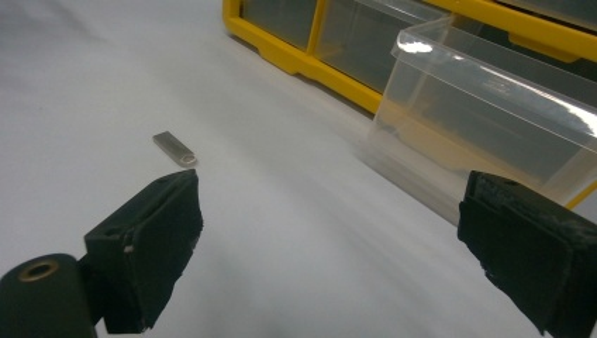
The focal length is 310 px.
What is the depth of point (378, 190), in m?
0.222
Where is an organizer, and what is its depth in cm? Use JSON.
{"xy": [486, 111], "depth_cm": 16.0}
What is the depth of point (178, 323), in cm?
13.3
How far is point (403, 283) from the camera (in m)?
0.169
